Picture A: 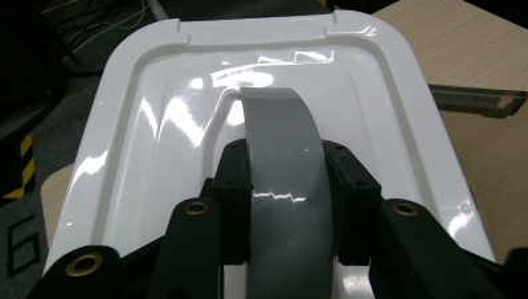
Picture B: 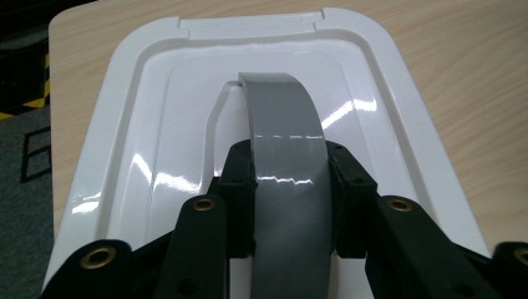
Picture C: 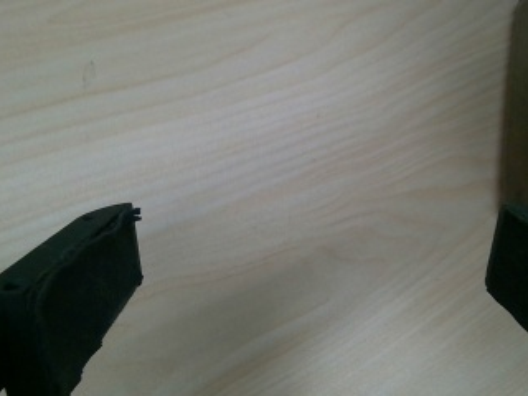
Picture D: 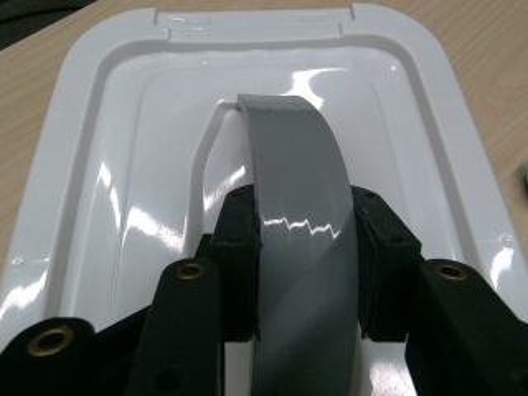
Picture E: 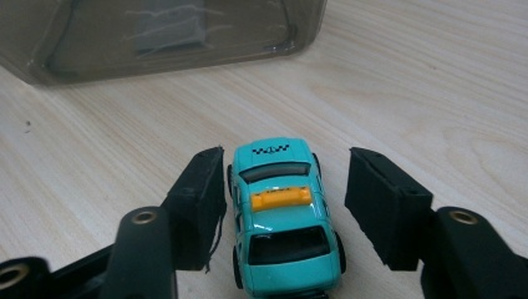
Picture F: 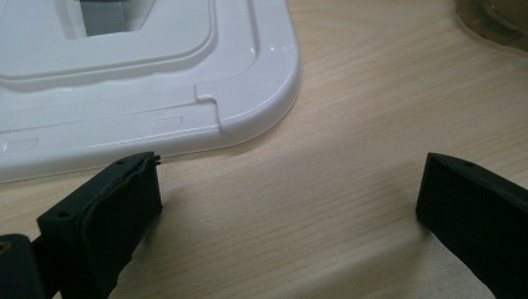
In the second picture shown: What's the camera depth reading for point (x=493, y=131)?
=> approx. 19 centimeters
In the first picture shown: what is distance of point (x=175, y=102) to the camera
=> approx. 21 centimeters
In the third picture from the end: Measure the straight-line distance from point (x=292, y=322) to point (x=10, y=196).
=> approx. 29 centimeters
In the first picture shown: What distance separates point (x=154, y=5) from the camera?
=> approx. 179 centimeters
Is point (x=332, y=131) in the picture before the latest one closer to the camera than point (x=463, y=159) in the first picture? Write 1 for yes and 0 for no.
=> 1
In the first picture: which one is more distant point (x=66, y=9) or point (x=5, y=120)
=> point (x=66, y=9)
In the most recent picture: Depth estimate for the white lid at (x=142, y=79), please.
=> approx. 12 centimeters
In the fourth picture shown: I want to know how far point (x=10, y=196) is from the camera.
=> approx. 28 centimeters
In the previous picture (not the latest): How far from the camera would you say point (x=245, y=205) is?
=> approx. 9 centimeters
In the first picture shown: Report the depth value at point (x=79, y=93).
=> approx. 149 centimeters
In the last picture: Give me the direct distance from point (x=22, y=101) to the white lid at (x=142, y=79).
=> approx. 5 centimeters
